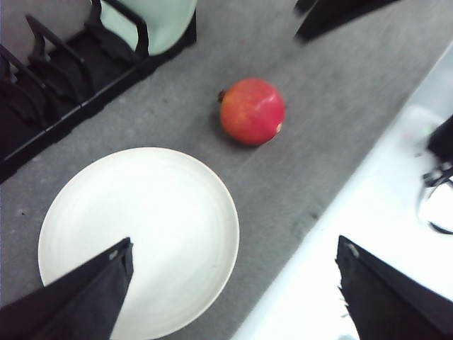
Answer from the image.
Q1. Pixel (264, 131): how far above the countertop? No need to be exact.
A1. 5 cm

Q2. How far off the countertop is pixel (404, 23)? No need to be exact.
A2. 0 cm

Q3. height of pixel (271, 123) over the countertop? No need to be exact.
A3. 5 cm

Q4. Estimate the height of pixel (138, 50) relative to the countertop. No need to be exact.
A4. 3 cm

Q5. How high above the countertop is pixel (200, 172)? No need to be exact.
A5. 2 cm

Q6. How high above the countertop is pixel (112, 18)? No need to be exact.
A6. 4 cm

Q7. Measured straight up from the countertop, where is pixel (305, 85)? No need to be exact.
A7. 0 cm

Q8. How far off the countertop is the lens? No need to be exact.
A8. 37 cm

